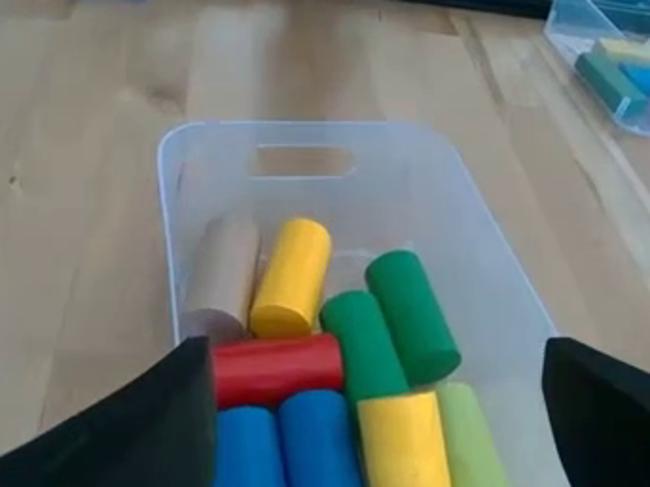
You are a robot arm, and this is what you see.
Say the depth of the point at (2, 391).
about 25.6 centimeters
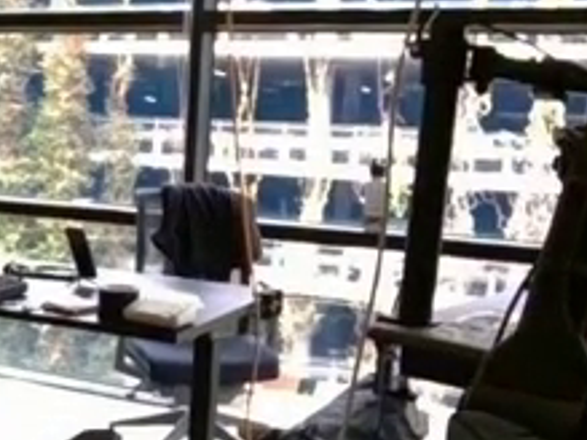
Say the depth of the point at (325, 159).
about 345.0 centimeters
